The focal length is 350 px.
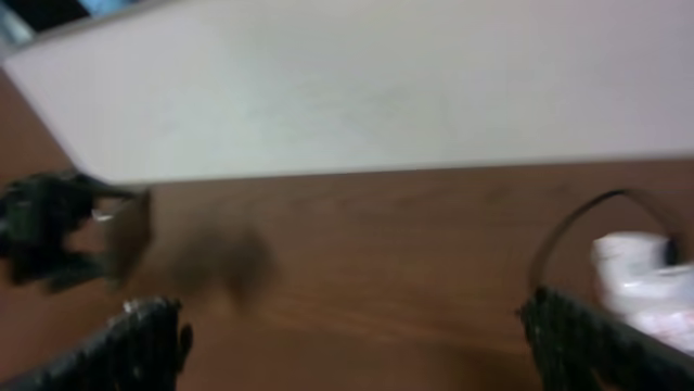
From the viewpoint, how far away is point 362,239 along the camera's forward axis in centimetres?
52.3

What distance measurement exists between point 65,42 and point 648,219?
1055mm

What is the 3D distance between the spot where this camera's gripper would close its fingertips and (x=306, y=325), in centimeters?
35.1

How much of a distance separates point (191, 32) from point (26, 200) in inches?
16.71

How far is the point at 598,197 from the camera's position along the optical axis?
0.47m

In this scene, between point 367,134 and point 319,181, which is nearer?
point 367,134

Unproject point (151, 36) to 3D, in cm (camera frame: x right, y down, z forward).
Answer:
(-36.3, -29.7, 65.9)

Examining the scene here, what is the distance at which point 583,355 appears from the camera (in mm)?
68

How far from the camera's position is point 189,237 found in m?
0.65

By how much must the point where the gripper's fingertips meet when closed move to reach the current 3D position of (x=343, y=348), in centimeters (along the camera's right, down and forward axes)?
(0.0, 13.4, 28.9)

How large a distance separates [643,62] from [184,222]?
79.2 cm

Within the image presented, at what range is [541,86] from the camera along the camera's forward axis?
519mm

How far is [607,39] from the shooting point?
46.4cm

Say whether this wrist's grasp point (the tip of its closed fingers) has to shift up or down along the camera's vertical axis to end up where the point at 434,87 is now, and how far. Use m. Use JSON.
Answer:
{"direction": "up", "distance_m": 0.206}

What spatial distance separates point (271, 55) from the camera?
0.61 m

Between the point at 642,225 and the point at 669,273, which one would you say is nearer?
the point at 669,273

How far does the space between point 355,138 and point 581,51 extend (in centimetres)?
36.8

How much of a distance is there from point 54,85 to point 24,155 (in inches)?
7.69

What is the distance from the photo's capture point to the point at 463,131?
593 mm

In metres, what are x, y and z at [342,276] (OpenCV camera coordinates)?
(-0.002, 0.111, 0.473)

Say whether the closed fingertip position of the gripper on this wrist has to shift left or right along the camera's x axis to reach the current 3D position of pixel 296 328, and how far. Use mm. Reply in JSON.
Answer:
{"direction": "left", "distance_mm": 56}

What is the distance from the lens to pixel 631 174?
493 millimetres

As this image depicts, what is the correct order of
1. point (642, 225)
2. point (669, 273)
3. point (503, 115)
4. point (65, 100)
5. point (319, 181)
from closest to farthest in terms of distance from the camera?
point (669, 273) → point (642, 225) → point (503, 115) → point (319, 181) → point (65, 100)

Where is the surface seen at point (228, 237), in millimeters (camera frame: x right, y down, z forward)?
(-203, 76, 618)

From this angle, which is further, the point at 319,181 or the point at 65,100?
the point at 65,100

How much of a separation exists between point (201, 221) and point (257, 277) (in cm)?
24.4

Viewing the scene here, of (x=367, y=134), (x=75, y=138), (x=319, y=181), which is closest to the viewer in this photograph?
(x=367, y=134)
